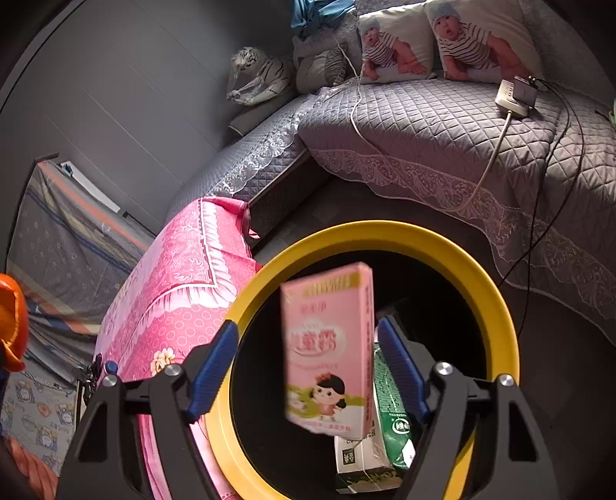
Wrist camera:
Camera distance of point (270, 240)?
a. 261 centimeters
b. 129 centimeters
b
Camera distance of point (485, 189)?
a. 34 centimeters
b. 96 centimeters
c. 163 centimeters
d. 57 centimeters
a
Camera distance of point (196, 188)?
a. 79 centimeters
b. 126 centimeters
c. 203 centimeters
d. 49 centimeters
b
